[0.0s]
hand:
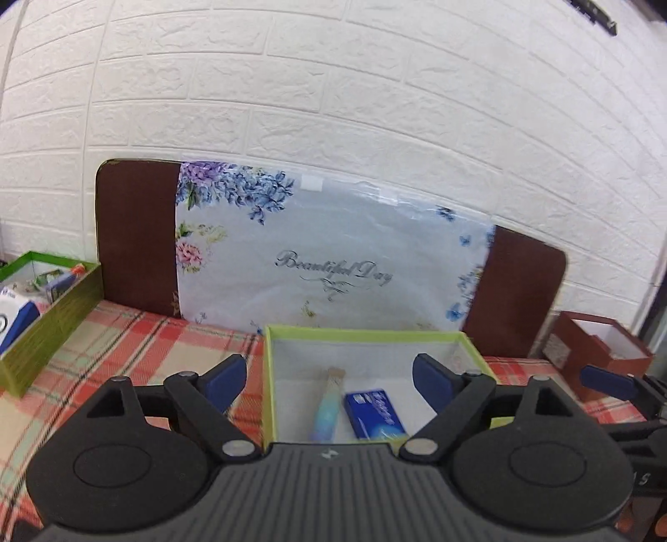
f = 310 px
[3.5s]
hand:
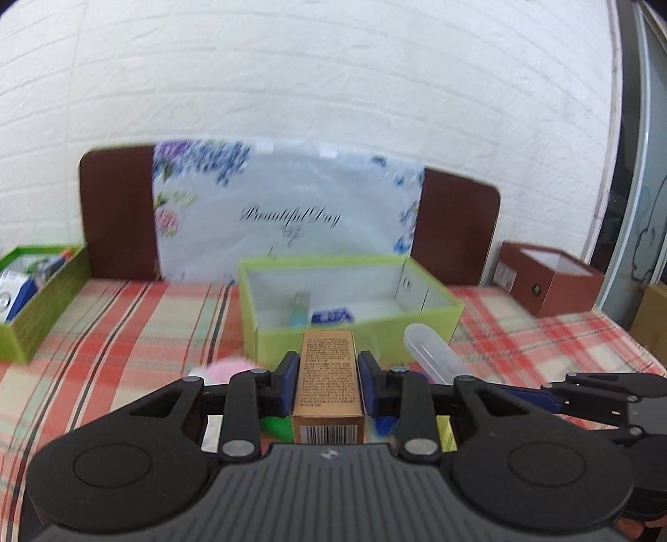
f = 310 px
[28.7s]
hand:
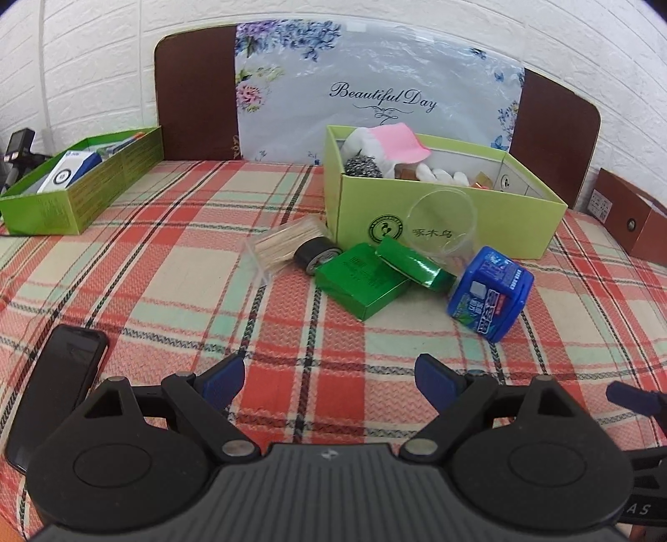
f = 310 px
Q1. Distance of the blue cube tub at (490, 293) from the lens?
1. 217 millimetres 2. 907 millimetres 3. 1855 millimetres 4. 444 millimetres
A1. 1

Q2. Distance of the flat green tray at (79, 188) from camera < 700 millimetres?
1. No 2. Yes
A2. 2

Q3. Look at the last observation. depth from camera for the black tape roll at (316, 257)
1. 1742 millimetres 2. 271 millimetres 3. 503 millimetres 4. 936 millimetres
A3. 2

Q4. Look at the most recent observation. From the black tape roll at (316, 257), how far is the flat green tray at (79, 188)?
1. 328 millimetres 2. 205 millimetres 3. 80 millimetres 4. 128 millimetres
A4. 1

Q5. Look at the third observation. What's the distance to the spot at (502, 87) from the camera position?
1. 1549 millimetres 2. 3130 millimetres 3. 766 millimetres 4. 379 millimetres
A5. 4

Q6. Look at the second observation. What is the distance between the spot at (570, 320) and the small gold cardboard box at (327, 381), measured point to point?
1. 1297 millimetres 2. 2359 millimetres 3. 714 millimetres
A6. 3

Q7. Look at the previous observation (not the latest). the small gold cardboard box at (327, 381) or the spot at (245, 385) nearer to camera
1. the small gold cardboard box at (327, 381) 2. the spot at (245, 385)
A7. 2

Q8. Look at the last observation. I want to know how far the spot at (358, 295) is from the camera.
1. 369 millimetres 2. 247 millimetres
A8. 2

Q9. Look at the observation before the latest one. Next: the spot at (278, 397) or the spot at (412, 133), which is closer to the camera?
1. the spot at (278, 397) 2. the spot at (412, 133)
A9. 1

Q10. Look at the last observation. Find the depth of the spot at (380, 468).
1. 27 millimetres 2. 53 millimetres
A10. 2

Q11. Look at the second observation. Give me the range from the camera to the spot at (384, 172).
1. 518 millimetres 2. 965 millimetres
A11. 1

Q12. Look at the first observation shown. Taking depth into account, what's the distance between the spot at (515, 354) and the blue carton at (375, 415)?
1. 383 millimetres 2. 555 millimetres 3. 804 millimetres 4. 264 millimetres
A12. 1

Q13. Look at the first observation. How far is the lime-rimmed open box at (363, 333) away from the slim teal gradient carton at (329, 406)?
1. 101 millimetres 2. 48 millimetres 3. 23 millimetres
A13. 1

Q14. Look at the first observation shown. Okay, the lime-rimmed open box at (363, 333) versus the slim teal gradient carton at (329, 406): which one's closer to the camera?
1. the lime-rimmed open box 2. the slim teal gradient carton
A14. 2

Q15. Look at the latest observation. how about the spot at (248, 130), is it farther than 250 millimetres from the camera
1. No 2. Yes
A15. 2

